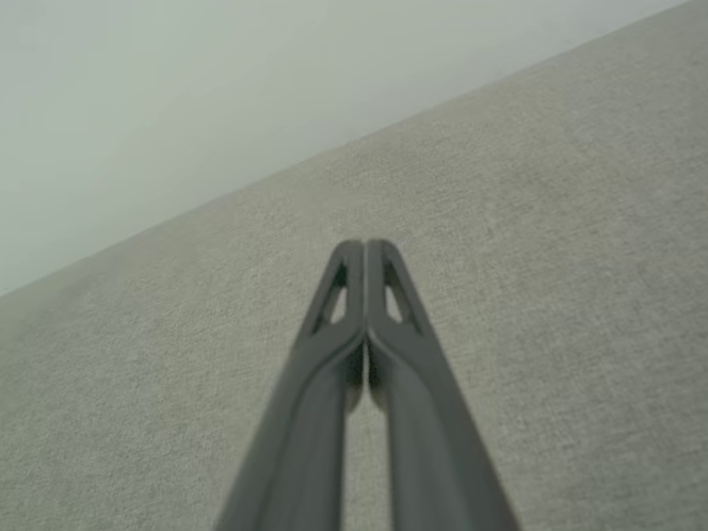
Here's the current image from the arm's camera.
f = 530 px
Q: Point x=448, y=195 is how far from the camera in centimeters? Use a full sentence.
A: The camera is separated from point x=448, y=195 by 32.7 cm.
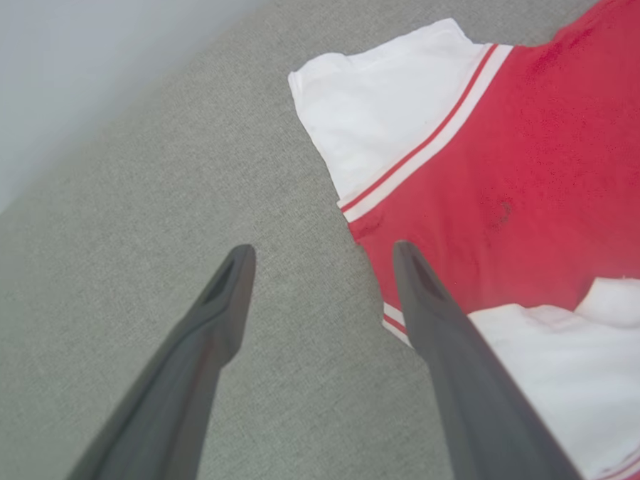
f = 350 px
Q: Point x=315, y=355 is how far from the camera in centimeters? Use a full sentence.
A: The camera is separated from point x=315, y=355 by 23.3 cm.
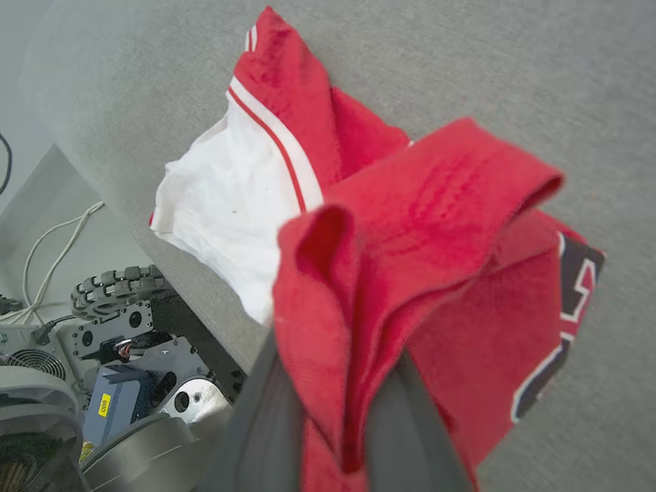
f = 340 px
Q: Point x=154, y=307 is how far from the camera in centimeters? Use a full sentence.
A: The camera is separated from point x=154, y=307 by 55.6 cm.
